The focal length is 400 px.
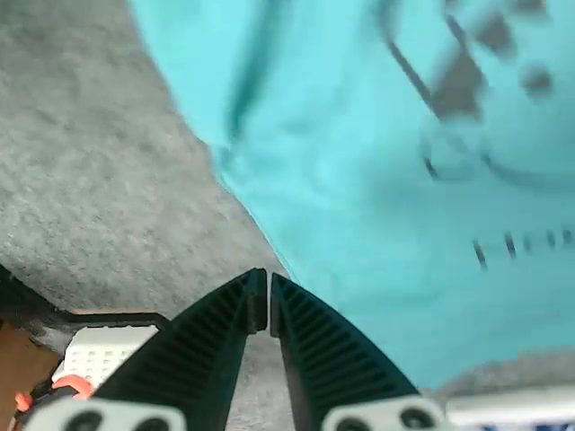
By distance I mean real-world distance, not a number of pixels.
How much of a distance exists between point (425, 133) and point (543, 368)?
0.561 ft

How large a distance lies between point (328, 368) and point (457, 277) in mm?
141

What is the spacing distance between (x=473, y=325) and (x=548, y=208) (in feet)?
0.26

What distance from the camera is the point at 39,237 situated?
221 mm

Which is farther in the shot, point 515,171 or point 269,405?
point 269,405

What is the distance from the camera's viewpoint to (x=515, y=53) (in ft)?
0.49

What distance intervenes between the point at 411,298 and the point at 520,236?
6.3cm

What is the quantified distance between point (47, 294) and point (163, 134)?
141mm

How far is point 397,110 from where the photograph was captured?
0.16 m

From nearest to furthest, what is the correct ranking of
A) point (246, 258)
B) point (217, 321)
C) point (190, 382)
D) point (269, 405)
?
point (190, 382), point (217, 321), point (246, 258), point (269, 405)

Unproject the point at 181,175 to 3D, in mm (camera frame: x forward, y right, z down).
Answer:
(191, -54, -19)

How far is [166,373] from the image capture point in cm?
8.6

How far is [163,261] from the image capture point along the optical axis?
22.2 centimetres

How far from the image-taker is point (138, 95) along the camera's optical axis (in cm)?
17.1

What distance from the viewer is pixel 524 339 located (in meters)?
0.23

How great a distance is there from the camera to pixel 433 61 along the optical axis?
6.02 inches

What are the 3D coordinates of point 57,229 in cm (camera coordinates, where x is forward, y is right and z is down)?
(21.6, -12.7, 0.7)

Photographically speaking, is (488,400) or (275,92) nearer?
(275,92)

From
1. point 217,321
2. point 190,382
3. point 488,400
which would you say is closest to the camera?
point 190,382

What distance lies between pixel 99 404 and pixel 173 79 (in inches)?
5.11

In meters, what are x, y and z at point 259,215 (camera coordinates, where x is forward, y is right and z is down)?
(0.199, -0.018, 0.000)

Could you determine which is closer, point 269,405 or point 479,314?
point 479,314

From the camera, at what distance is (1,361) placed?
24.8 cm
